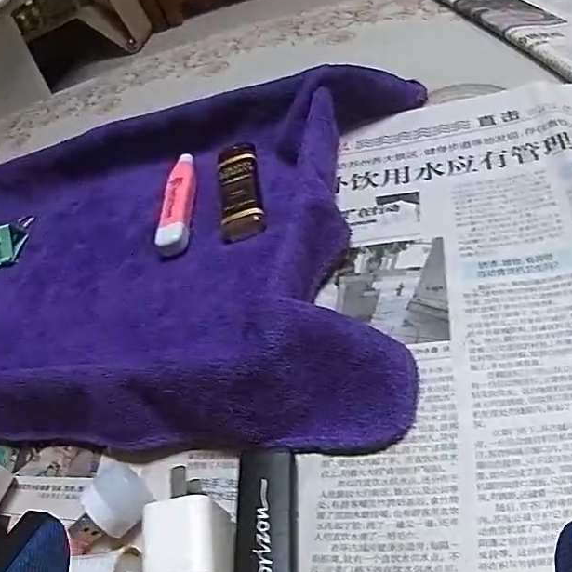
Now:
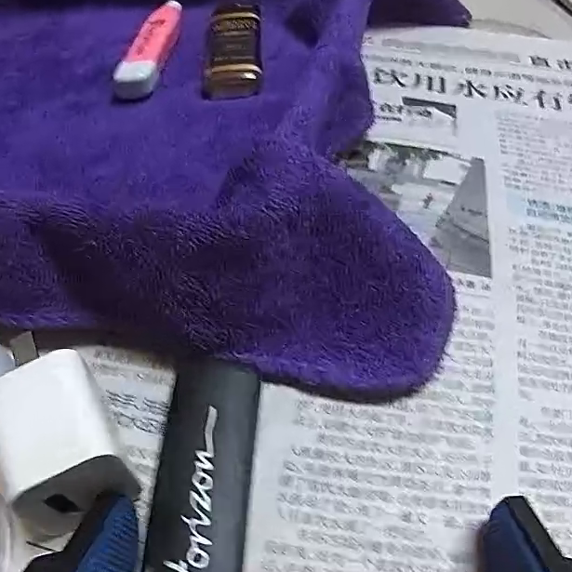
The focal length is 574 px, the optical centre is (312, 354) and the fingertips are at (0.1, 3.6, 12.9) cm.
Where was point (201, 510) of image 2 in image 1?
[264, 544]
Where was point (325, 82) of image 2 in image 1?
[297, 230]
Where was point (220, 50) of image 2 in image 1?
[229, 198]
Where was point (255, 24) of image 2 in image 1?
[251, 164]
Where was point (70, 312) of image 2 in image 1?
[166, 434]
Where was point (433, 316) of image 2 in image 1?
[403, 385]
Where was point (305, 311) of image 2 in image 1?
[315, 402]
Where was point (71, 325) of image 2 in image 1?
[168, 442]
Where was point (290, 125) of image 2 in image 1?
[277, 276]
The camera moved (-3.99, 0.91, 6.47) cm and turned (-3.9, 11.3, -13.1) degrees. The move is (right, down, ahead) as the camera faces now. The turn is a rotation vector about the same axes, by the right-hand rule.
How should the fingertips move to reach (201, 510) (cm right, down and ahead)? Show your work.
In image 1: (264, 544)
Lens distortion: small
Corrected for the turn = (264, 544) rotated by (3.9, -11.3, 13.1) degrees = (110, 480)
Disparity in x = 110 − 201 = -91 px
Pixels from centre = 110 − 312 = -202 px
Depth = (focal length × move right − pixels from centre × move ahead) ÷ disparity = (574 × (-3.99) − (-202) × 6.47) ÷ (-91) = (-2290.26 − (-1306.94)) ÷ (-91) = -983.32 ÷ (-91) = 10.8 cm
Right of the camera ≈ -2.2 cm
Down from the camera ≈ 3.1 cm
From the fingertips = (right, down, depth) − fingertips = (-2.2, 3.1, 10.8) − (0.1, 3.6, 12.9) = (-2.3, -0.5, -2.1) cm
Would the fingertips close on that exact spot? maybe
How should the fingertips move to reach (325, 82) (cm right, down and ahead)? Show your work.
In image 1: (297, 230)
Lens distortion: large, but it has little effect on this depth
Corrected for the turn = (297, 230) rotated by (3.9, -11.3, 13.1) degrees = (216, 172)
Disparity in x = 216 − 325 = -109 px
Pixels from centre = 216 − 312 = -96 px
Depth = (focal length × move right − pixels from centre × move ahead) ÷ disparity = (574 × (-3.99) − (-96) × 6.47) ÷ (-109) = (-2290.26 − (-621.12)) ÷ (-109) = -1669.14 ÷ (-109) = 15.3 cm
Right of the camera ≈ 0.4 cm
Down from the camera ≈ -7.9 cm
From the fingertips = (right, down, depth) − fingertips = (0.4, -7.9, 15.3) − (0.1, 3.6, 12.9) = (0.3, -11.5, 2.4) cm
Would the fingertips close on that exact spot? no
